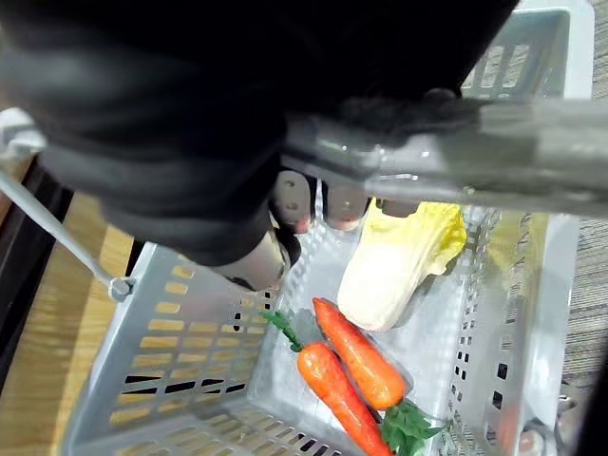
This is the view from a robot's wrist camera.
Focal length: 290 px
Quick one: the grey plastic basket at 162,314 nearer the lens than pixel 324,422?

Yes.

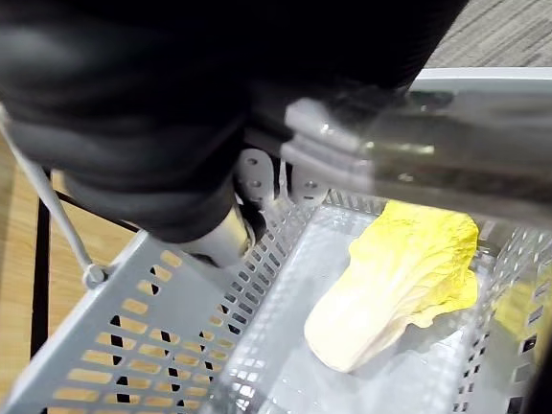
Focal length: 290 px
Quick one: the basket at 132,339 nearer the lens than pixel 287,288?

Yes.

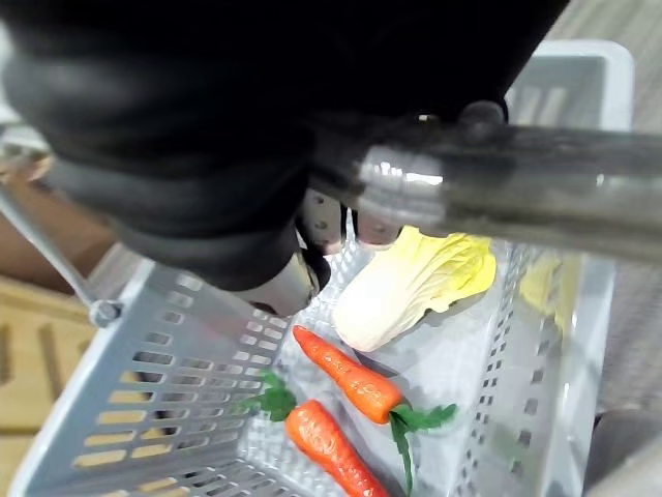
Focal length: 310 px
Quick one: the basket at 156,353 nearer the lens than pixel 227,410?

Yes.

